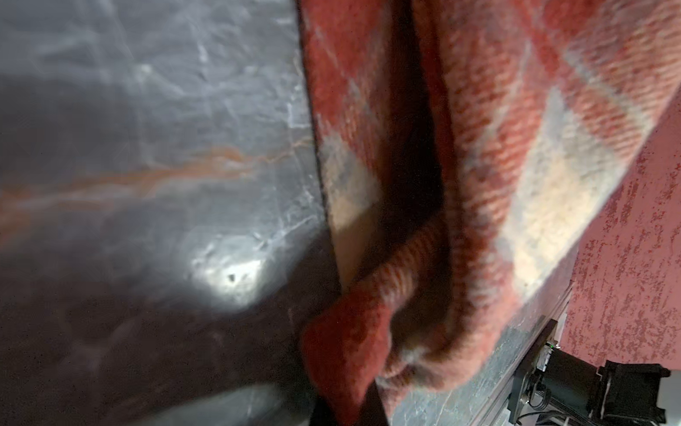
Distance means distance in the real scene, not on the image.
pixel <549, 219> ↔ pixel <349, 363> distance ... 6.7 centimeters
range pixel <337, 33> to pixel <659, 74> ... 7.9 centimeters
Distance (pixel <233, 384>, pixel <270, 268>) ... 2.8 centimeters
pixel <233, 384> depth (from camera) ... 7.2 centimeters
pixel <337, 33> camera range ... 6.4 centimeters
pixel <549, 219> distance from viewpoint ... 8.2 centimeters
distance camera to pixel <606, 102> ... 7.3 centimeters
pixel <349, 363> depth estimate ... 7.5 centimeters
